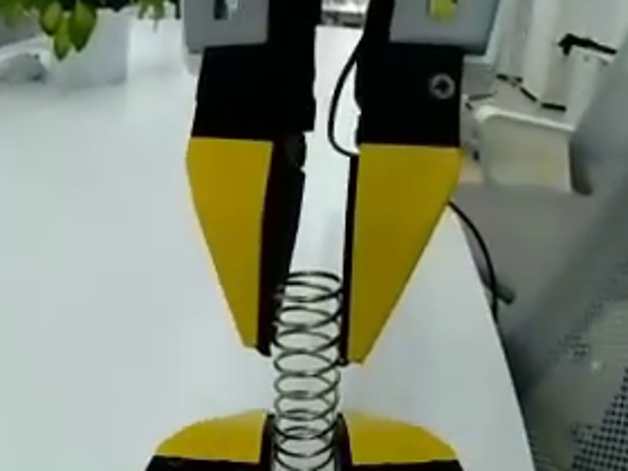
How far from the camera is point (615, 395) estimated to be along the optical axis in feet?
0.605

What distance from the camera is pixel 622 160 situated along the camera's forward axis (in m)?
0.210

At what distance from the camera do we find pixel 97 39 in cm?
65.0

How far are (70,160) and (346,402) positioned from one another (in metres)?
0.369

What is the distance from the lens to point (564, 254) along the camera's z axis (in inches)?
9.13

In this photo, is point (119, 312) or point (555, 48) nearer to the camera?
point (119, 312)

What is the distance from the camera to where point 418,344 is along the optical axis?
241 mm

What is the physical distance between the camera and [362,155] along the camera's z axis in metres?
0.094

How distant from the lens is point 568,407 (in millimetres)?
208

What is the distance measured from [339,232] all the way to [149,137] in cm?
26.8

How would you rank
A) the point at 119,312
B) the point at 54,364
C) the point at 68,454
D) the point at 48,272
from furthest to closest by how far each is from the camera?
the point at 48,272, the point at 119,312, the point at 54,364, the point at 68,454

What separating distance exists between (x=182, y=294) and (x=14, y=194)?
0.704 ft

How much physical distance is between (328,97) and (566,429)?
59.2 cm

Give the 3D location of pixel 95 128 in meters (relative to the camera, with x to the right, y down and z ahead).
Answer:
(-0.259, -0.122, 0.507)

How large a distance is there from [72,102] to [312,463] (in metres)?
0.661

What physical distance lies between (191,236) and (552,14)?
4.669 meters

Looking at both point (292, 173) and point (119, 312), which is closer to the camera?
point (292, 173)

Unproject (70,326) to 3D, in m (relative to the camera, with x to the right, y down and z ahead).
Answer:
(-0.131, 0.051, 0.229)

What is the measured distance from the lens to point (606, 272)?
0.693 feet

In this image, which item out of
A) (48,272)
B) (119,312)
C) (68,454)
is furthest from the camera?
(48,272)

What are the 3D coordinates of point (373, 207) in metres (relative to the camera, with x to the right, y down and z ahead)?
(0.012, -0.005, 0.093)

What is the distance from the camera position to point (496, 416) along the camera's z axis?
7.82 inches

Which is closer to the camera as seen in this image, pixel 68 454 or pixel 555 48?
pixel 68 454
